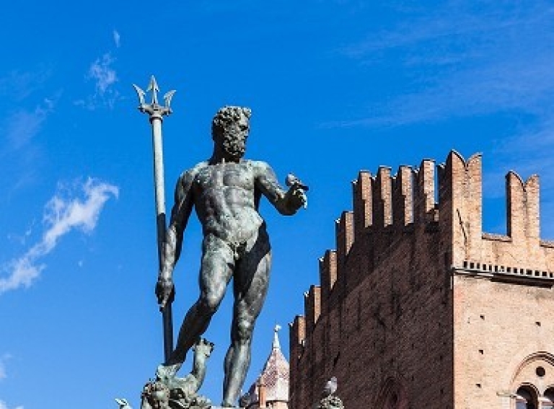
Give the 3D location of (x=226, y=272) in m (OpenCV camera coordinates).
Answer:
(-0.36, 0.49, 14.30)

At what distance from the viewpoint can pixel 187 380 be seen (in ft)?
46.0

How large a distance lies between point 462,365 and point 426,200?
4.92 meters

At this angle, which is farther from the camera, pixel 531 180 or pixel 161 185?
pixel 531 180

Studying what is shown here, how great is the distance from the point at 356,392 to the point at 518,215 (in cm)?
786

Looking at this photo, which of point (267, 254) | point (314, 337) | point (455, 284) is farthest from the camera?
point (314, 337)

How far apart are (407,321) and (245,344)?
37.6 meters

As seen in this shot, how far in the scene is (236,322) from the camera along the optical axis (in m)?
14.5

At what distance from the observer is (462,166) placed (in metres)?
50.4

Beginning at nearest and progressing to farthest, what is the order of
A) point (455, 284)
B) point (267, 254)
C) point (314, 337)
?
point (267, 254), point (455, 284), point (314, 337)

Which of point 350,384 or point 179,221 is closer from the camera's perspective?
point 179,221

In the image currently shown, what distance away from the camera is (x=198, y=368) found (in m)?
14.2

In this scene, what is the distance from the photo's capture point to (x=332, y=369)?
188 ft

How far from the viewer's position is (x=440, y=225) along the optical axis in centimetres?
5053

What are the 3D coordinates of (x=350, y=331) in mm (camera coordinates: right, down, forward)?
(2077, 3602, 56188)

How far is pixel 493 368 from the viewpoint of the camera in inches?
1943

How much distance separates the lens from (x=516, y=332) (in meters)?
49.7

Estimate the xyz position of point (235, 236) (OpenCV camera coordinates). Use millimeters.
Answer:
(-302, 236, 14414)

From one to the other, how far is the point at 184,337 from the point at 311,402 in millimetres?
44966

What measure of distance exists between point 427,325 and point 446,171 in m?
3.97

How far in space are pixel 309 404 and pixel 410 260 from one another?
8.82 meters

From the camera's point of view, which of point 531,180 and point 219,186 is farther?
point 531,180

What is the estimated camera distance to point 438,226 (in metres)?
50.7
